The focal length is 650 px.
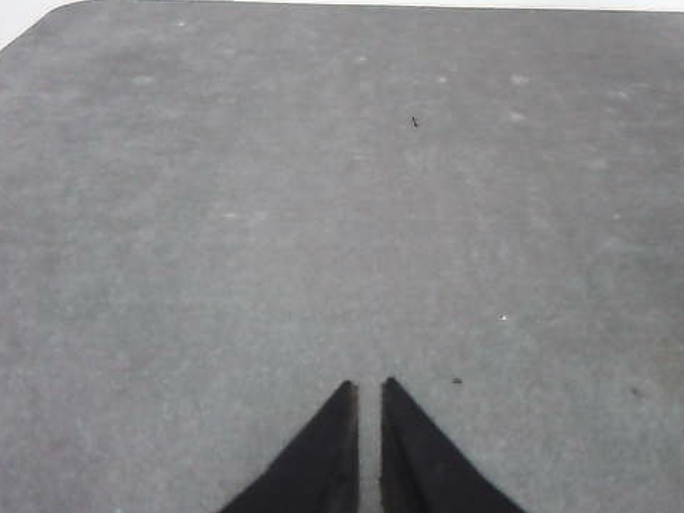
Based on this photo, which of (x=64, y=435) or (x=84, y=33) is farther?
(x=84, y=33)

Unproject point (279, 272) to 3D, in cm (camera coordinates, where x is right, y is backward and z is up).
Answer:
(-3.1, -32.7, -0.8)

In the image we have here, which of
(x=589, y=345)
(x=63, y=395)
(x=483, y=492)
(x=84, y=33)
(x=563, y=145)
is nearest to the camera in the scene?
(x=483, y=492)

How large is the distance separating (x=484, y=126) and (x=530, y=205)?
104mm

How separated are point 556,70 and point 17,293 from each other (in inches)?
17.48

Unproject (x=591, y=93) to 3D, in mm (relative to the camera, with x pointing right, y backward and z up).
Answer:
(200, -511, 131)

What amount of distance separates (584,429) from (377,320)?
0.10 m

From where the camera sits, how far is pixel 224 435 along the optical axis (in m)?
0.25

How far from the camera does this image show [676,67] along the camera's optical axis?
55.5 cm

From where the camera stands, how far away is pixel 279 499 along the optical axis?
0.08m

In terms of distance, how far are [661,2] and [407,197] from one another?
18.97 inches

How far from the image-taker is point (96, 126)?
0.46m

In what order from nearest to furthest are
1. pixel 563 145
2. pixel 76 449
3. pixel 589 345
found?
1. pixel 76 449
2. pixel 589 345
3. pixel 563 145

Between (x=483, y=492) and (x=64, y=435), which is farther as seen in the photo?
(x=64, y=435)

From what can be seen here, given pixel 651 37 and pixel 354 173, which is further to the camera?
pixel 651 37

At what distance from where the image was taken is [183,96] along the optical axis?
49.6 cm

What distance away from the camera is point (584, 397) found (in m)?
0.26

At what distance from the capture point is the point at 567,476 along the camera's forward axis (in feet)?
0.77

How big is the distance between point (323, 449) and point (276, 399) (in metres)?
0.17

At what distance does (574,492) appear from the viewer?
0.23 metres

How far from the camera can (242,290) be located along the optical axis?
1.036 ft

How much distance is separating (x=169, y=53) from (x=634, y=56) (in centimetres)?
41.5

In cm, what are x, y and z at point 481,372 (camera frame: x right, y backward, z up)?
(5.9, -27.4, -4.9)
